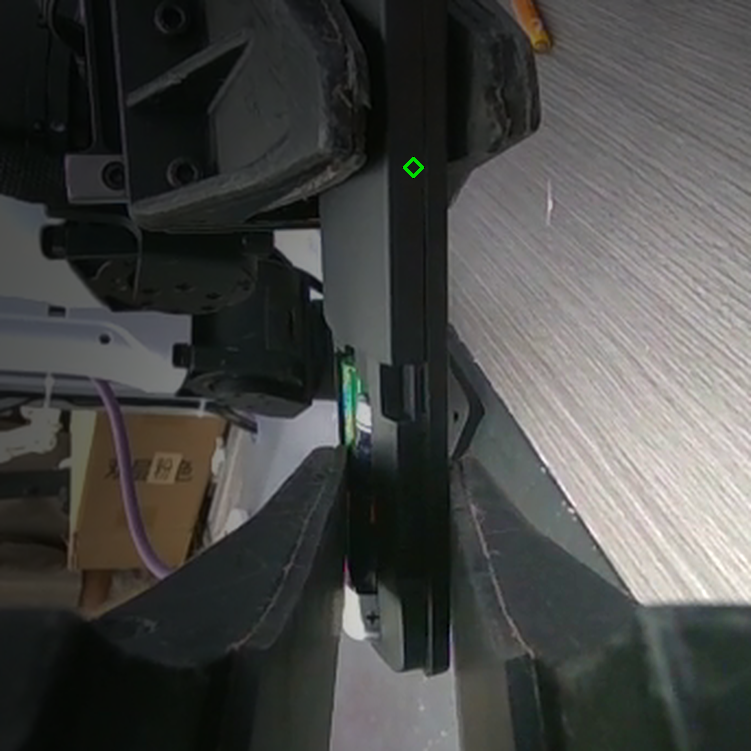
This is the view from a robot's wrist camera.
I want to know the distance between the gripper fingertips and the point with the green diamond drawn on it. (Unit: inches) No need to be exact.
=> 2 inches
